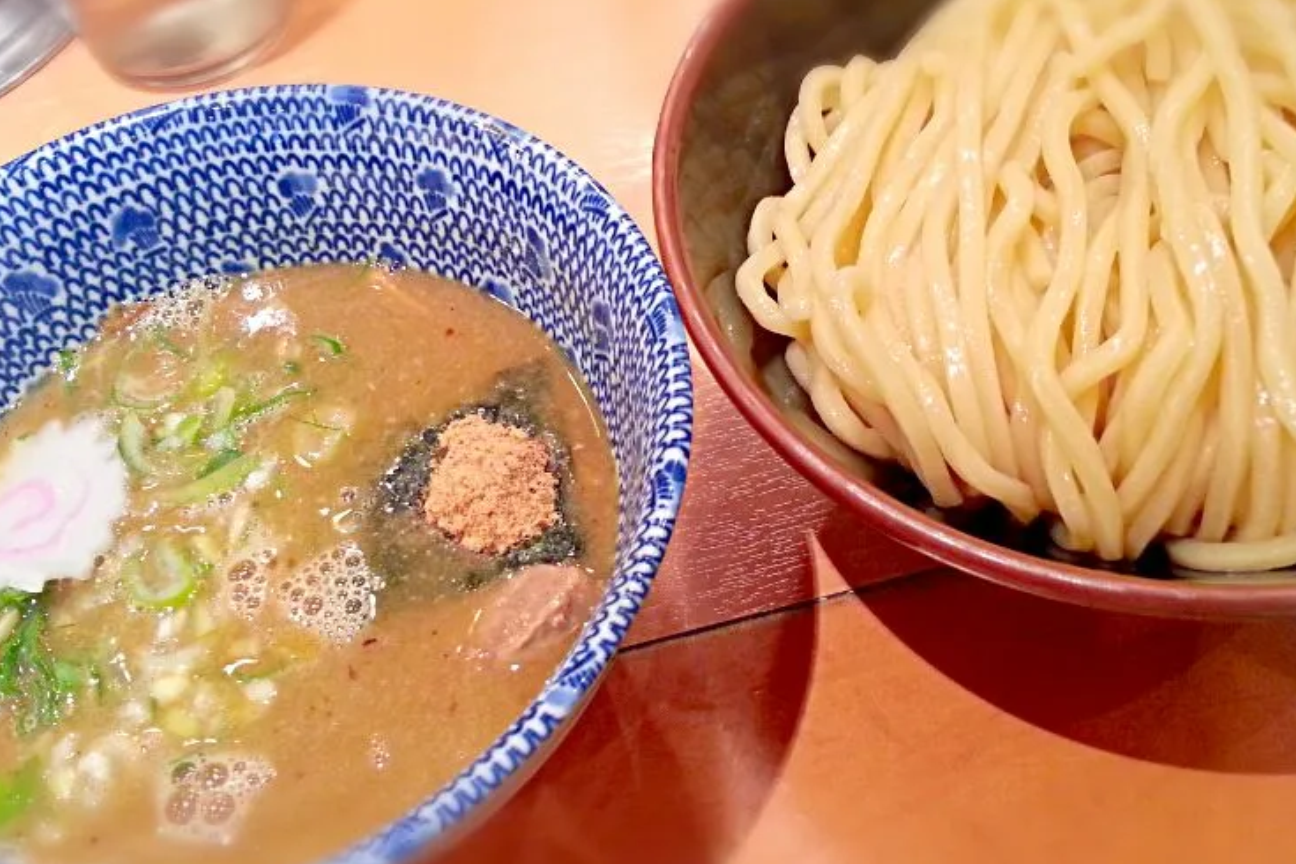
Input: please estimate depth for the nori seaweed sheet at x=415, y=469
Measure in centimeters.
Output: 32.5 cm
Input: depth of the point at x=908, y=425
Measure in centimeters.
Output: 31.4 cm
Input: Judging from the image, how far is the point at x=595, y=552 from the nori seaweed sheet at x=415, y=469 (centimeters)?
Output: 4.2 cm
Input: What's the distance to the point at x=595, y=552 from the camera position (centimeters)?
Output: 30.8 cm
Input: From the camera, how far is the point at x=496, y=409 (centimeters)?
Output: 33.0 cm
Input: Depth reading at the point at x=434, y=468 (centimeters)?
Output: 32.4 cm
